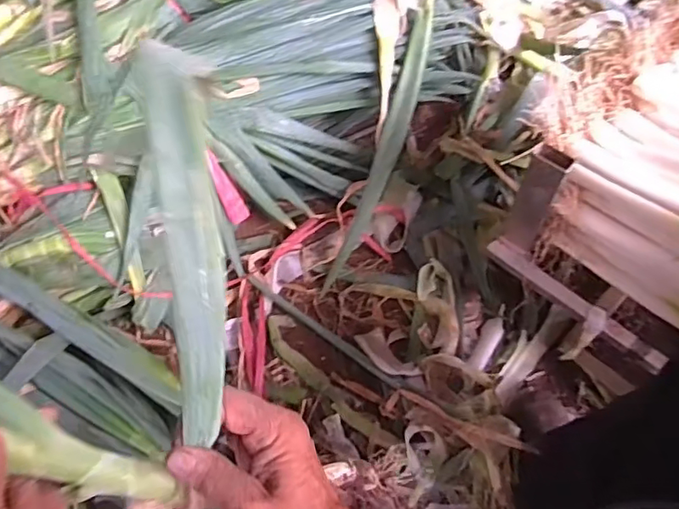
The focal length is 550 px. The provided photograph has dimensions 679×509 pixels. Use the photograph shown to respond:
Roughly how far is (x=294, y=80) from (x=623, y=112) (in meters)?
0.439

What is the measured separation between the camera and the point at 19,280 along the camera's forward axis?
821 mm

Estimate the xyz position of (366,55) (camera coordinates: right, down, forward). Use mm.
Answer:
(38, -293, 823)

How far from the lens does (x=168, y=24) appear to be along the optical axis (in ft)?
2.925

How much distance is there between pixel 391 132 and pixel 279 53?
8.07 inches

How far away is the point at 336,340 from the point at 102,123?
50.0cm

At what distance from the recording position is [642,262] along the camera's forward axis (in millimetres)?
647

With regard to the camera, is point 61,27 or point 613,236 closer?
point 613,236

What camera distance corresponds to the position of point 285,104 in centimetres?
84.8

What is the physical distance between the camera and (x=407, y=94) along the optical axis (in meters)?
0.832

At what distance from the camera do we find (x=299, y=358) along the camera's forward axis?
858mm

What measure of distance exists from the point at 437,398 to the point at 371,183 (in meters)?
0.336

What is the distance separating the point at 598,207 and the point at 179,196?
0.533 metres

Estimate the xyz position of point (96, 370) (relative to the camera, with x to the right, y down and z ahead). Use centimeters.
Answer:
(-36.7, 17.6, 80.2)

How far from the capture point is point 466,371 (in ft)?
2.711

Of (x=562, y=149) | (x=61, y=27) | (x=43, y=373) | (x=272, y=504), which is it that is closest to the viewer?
(x=272, y=504)

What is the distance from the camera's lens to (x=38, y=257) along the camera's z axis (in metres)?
0.845

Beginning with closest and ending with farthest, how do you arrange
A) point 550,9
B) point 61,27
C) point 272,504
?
point 272,504 → point 61,27 → point 550,9

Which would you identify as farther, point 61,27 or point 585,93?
point 61,27

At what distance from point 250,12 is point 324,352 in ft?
1.775

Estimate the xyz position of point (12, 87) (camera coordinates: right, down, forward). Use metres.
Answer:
(-0.559, -0.286, 0.901)

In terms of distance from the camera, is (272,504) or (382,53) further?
(382,53)

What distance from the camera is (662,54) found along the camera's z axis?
0.683 meters
